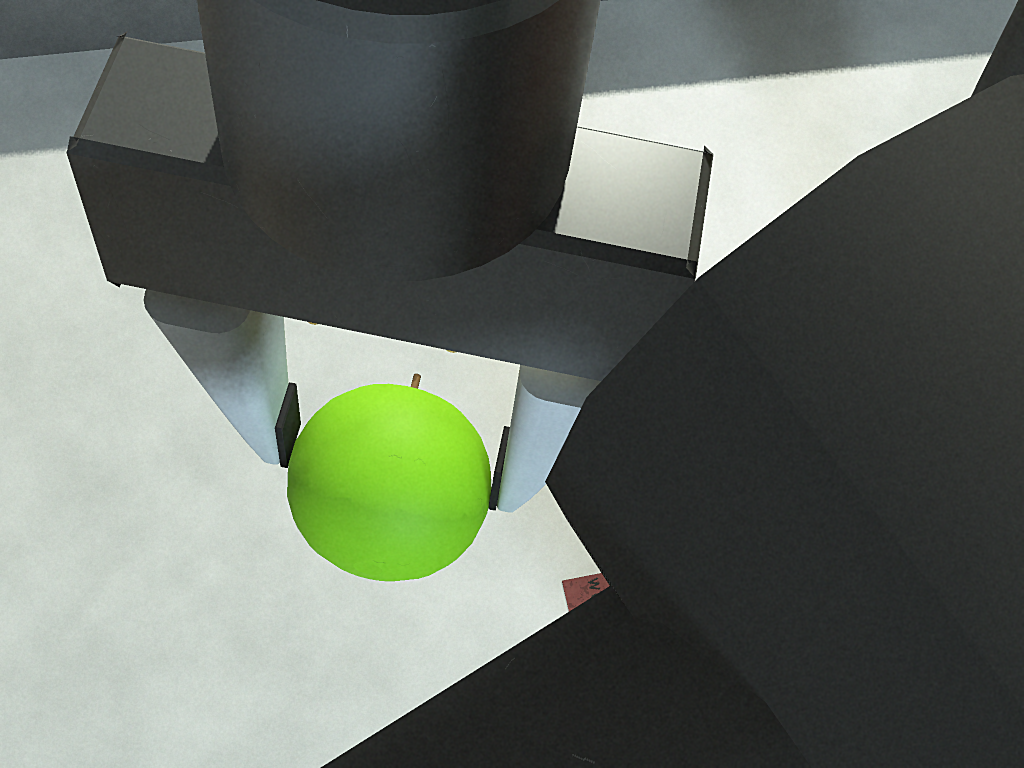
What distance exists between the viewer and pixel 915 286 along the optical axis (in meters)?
0.16

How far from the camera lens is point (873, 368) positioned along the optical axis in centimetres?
15.5

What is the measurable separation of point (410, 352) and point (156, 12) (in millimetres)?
295

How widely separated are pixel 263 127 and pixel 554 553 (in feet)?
1.83

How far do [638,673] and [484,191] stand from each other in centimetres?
10.4

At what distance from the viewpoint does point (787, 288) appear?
0.16m

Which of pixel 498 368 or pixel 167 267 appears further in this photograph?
pixel 498 368

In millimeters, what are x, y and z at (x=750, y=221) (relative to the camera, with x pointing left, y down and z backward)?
(-153, -104, -875)

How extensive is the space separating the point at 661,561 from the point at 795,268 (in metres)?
0.04

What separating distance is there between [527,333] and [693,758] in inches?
6.06

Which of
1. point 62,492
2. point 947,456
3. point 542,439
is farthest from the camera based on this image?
point 62,492

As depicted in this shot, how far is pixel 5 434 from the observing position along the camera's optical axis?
2.639 feet

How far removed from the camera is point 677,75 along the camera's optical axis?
925mm

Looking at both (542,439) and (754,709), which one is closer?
(754,709)

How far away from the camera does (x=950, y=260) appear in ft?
0.51

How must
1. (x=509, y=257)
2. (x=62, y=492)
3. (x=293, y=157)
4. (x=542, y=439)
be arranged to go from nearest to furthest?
(x=293, y=157) < (x=509, y=257) < (x=542, y=439) < (x=62, y=492)

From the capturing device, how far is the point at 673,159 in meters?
0.29

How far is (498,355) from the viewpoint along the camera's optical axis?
32.1 centimetres

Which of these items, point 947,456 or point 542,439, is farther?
point 542,439

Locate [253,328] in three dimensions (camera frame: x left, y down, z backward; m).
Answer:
(0.065, -0.014, -0.342)

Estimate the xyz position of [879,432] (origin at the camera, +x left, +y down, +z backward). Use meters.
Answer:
(-0.041, 0.005, -0.154)

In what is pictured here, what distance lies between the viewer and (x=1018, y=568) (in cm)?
14.6

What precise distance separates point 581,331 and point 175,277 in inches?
3.76
